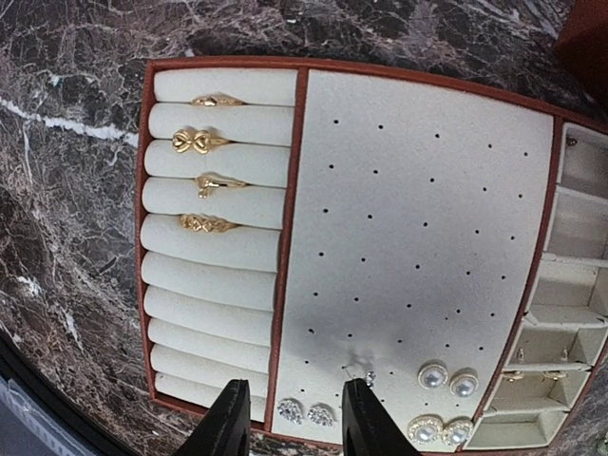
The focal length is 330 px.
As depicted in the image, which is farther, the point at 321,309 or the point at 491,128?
the point at 321,309

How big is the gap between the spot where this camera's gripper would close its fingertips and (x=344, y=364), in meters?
0.027

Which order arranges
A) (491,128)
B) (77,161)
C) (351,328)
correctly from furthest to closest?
(77,161) → (351,328) → (491,128)

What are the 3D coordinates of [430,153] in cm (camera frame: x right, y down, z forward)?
(4.3, -2.4, 9.5)

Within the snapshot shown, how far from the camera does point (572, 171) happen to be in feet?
0.293

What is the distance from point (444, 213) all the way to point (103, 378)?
217 millimetres

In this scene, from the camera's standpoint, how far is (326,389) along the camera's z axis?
4.63 inches

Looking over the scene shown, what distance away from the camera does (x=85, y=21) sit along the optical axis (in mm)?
129

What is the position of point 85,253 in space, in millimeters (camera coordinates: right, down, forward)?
(-117, 14, 155)

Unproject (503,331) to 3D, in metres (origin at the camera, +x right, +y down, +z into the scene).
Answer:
(0.078, 0.038, 0.101)

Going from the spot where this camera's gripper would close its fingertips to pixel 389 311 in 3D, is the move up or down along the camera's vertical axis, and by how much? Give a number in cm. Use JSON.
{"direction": "up", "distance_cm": 2.3}

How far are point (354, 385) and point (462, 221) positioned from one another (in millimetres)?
62

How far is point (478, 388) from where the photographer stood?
0.106 m

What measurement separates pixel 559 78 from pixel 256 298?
15.7 cm

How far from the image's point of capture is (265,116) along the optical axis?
10.4 centimetres

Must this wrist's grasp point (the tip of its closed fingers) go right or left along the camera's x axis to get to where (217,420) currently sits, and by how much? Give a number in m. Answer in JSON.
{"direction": "left", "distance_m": 0.020}

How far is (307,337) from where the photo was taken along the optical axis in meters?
0.114

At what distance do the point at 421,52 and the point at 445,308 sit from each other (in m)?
0.097

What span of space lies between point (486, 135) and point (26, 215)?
0.811 feet

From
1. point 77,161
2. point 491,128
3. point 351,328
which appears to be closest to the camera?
point 491,128

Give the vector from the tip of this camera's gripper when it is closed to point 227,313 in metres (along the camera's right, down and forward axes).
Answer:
(-0.026, -0.019, 0.026)

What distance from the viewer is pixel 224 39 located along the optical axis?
120mm

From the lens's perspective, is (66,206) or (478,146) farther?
(66,206)

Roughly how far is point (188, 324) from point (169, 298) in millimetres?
13

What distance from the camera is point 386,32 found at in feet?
0.358

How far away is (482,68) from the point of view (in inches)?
4.12

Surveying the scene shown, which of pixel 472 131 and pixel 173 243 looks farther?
pixel 173 243
